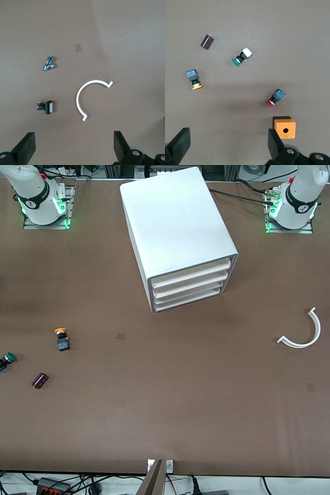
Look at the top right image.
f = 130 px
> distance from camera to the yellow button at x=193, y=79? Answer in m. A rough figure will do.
About 0.52 meters.
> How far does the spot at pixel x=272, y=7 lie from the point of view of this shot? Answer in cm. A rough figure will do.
About 52 centimeters.
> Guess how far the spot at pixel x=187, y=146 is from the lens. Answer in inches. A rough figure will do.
About 5 inches.
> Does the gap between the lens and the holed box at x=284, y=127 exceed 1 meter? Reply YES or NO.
NO.
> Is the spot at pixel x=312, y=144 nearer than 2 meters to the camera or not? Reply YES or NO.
YES.
